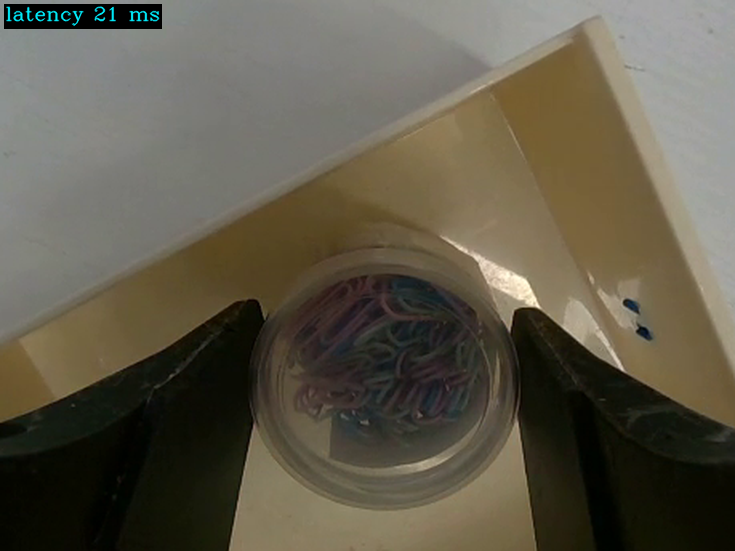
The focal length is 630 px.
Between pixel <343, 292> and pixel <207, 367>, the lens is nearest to pixel <207, 367>.
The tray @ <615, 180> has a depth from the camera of 13 cm.
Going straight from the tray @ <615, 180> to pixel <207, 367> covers 9 cm.
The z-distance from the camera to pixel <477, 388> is 14 cm.
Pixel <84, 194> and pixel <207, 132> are 4 cm apart.
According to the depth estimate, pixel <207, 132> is 18 cm from the camera.
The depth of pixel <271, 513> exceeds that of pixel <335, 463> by 6 cm.
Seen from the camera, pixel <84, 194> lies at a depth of 19 cm.
